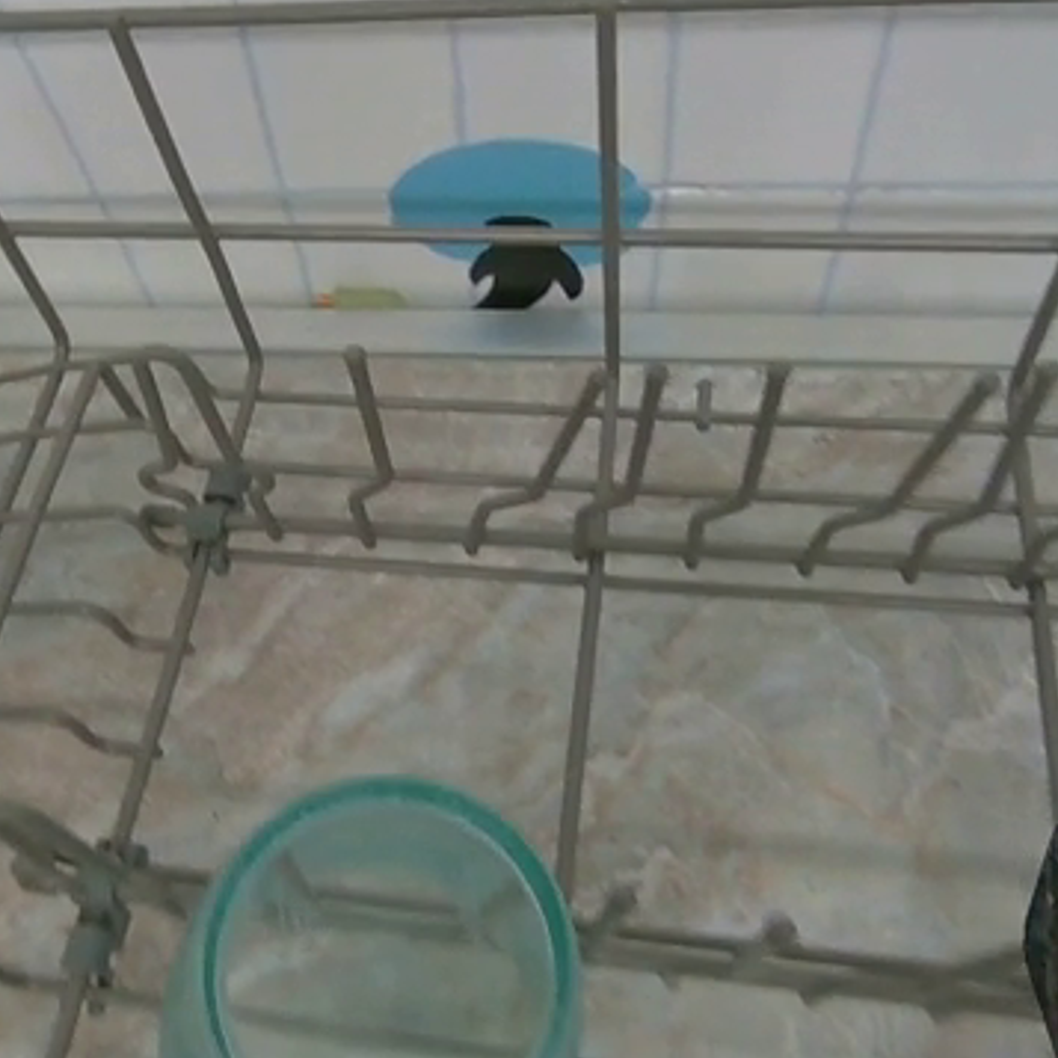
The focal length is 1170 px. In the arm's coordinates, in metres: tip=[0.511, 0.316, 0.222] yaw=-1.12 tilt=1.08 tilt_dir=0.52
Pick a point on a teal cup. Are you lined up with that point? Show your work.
Teal cup: pixel (371, 985)
Going straight down, the gripper lands at: (541, 1045)
Offset right in the picture ≈ -0.053 m
Offset up in the picture ≈ 0.037 m
Picture right, in the arm's axes = (cos(yaw), sin(yaw)) = (cos(-1.12), sin(-1.12)) = (0.436, -0.900)
Picture up, in the arm's axes = (-sin(yaw), cos(yaw)) = (0.900, 0.436)
Move = offset right × picture right + offset up × picture up = -0.053 × (0.436, -0.900) + 0.037 × (0.900, 0.436) = (0.010, 0.064) m
Goal = tip + move = (0.511, 0.316) + (0.010, 0.064) = (0.521, 0.380) m
Length of the move = √(0.010² + 0.064²) = 0.065 m
Lined up (within 0.02 m)? 0.065 ≥ 0.02, so no
